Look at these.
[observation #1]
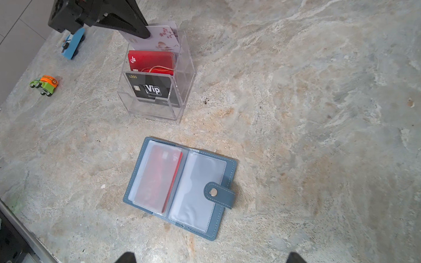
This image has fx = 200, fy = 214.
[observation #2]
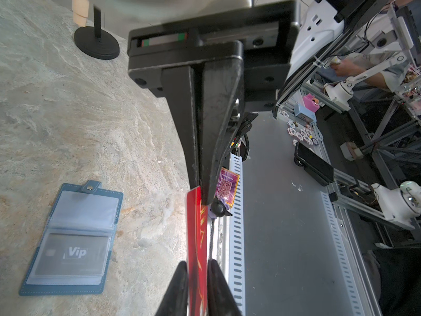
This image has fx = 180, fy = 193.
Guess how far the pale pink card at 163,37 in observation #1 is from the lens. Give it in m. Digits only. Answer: 0.318
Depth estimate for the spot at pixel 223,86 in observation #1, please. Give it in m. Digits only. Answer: 0.336
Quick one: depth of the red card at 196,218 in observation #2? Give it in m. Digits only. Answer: 0.098
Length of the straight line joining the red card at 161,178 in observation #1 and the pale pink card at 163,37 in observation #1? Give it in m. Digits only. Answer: 0.200
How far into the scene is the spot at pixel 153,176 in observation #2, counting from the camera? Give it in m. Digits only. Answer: 0.393
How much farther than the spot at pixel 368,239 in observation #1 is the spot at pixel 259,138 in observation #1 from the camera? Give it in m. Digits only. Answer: 0.075
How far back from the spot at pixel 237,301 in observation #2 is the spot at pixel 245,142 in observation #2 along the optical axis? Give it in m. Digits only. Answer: 0.243
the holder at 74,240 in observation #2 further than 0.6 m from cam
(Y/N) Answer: N
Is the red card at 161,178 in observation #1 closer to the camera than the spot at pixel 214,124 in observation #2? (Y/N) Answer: N
